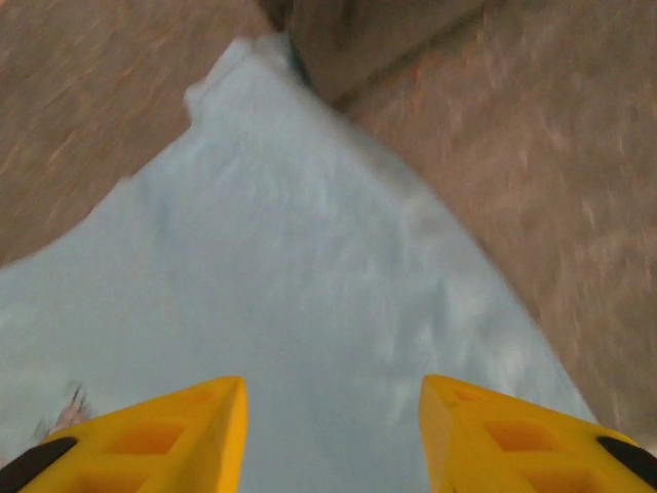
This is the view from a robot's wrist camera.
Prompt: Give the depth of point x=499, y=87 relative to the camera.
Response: Depth: 21.2 cm.

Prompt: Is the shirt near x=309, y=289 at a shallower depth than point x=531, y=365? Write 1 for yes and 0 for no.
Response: 0

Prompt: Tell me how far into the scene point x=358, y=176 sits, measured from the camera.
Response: Roughly 23.4 cm from the viewpoint.

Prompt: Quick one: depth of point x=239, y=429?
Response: 8.6 cm.

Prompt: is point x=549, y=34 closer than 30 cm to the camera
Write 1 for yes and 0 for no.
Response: 1

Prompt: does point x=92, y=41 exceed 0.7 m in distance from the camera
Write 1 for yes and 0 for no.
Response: 0

